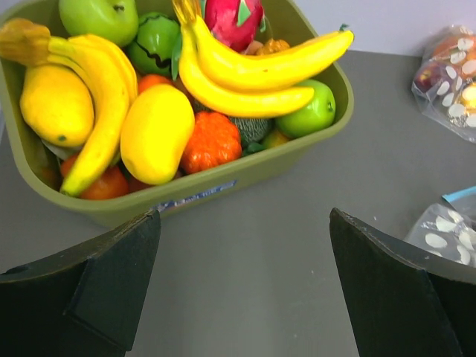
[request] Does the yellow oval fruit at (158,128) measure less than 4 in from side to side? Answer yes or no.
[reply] Yes.
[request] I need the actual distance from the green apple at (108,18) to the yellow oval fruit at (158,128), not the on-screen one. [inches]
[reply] 6.1 in.
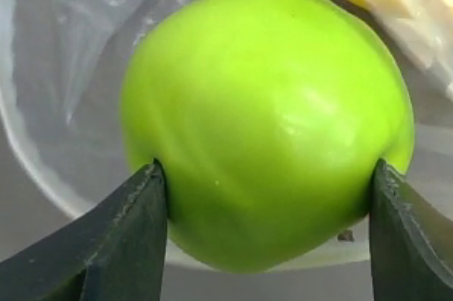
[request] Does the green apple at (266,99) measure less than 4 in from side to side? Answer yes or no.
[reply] Yes.
